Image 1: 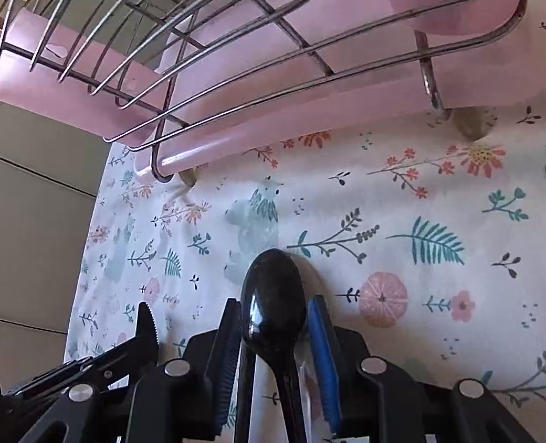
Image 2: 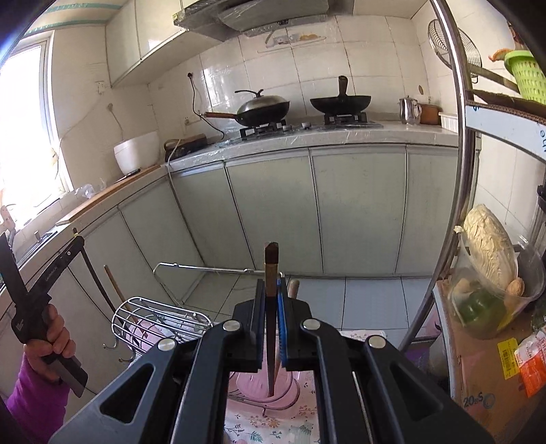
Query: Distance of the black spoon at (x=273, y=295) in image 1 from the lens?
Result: 13.6 centimeters.
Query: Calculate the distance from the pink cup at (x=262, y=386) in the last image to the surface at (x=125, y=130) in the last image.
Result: Close to 175.5 centimeters.
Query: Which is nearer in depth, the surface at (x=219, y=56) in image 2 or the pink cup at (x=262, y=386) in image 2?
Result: The pink cup at (x=262, y=386) in image 2 is the nearer one.
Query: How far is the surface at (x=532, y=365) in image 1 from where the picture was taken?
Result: Approximately 7.4 centimeters.
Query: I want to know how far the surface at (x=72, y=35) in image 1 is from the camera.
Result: About 14.9 centimeters.
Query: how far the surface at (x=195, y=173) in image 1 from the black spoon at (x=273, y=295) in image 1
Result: That's roughly 13.1 centimeters.
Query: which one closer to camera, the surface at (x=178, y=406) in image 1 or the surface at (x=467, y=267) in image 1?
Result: The surface at (x=178, y=406) in image 1, by the look of it.
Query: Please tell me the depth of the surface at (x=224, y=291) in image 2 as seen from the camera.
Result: 122.6 centimeters or so.
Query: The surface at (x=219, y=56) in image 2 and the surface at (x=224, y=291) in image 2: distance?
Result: ~159.7 centimeters
